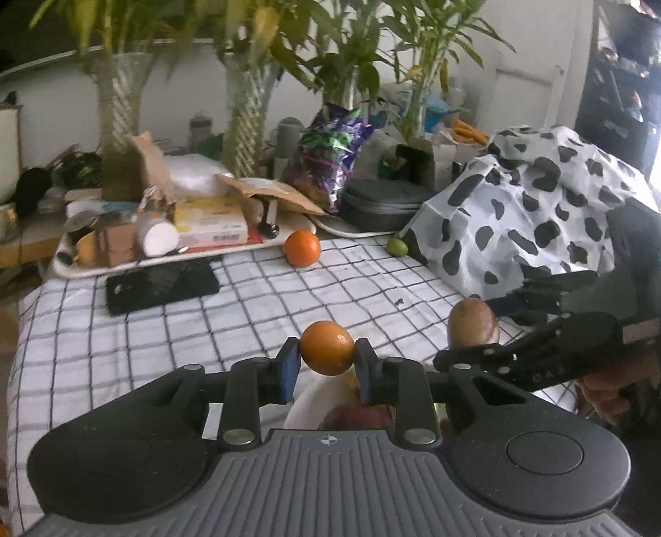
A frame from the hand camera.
Work out how far the cow-patterned bag at (537,198) is from the camera's viewpoint.
A) 0.53 meters B) 0.29 meters

A

Is the surface at (167,298) nearer the camera than the surface at (369,316), or is it the reverse?
A) the surface at (369,316) B) the surface at (167,298)

B

Could you estimate how far the tray at (83,270) is from the camera?
A) 0.60 meters B) 0.16 meters C) 0.31 meters D) 0.08 meters

C

Does the black flat case at (161,285) appear closer to the camera than the small green lime at (398,247) in this picture?
A) No B) Yes

B

Which is the far one, the surface at (476,96) or the surface at (239,288)?
A) the surface at (239,288) B) the surface at (476,96)

B

How far is the surface at (96,133) from me, looking through this camera?
A) 0.69 meters B) 1.28 meters C) 2.40 meters

A

Report the depth value at the surface at (111,271).
A) 0.20 meters B) 0.33 meters

B

